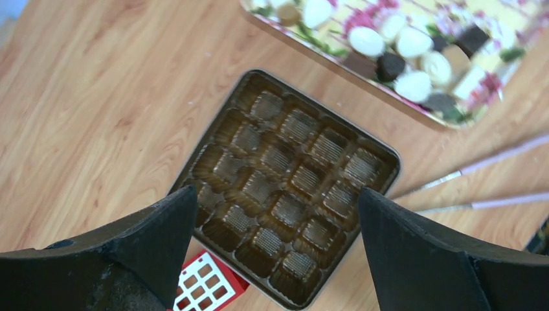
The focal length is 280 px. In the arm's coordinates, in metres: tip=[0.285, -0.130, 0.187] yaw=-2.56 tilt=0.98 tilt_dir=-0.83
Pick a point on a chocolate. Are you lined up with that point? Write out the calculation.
Chocolate: pixel (392, 63)
Where the gripper would land if lowered vertically: (311, 183)
Gap right in the image ≈ 0.086 m
Gap up in the image ≈ 0.127 m
Image right, in the arm's axes = (cos(yaw), sin(yaw)) = (cos(-2.56), sin(-2.56)) = (-0.836, -0.549)
Image up, in the arm's axes = (-sin(yaw), cos(yaw)) = (0.549, -0.836)
Move = gap right · image right + gap up · image up = 0.086 · (-0.836, -0.549) + 0.127 · (0.549, -0.836) = (-0.002, -0.153) m
New position = tip + move = (0.285, -0.130) + (-0.002, -0.153) = (0.283, -0.283) m
Length of the move = √((-0.002)² + (-0.153)²) = 0.153 m
Lined up (within 0.02 m)? 0.153 ≥ 0.02, so no
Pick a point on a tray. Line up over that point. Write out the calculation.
Tray: pixel (283, 163)
Where the gripper would land if lowered vertically: (311, 183)
Gap right in the image ≈ -0.032 m
Gap up in the image ≈ 0.022 m
Image right, in the arm's axes = (cos(yaw), sin(yaw)) = (cos(-2.56), sin(-2.56)) = (-0.836, -0.549)
Image up, in the arm's axes = (-sin(yaw), cos(yaw)) = (0.549, -0.836)
Move = gap right · image right + gap up · image up = -0.032 · (-0.836, -0.549) + 0.022 · (0.549, -0.836) = (0.039, -0.001) m
New position = tip + move = (0.285, -0.130) + (0.039, -0.001) = (0.324, -0.131) m
Length of the move = √(0.039² + (-0.001)²) = 0.039 m
Lined up before the move (within 0.02 m)? 0.039 ≥ 0.02, so no
